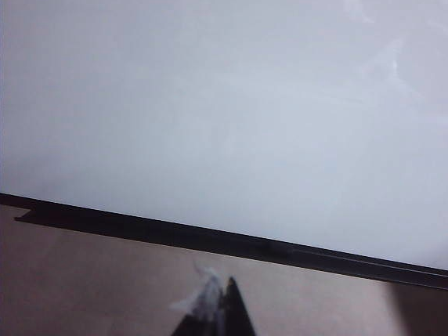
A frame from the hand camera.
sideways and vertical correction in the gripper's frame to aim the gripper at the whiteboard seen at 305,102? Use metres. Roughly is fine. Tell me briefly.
Go 0.06 m to the right and 0.07 m down.

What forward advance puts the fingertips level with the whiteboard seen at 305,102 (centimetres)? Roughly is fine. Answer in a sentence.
Projected onto the approach axis, the distance from the fingertips to the whiteboard seen at 305,102 comes to 31 cm.

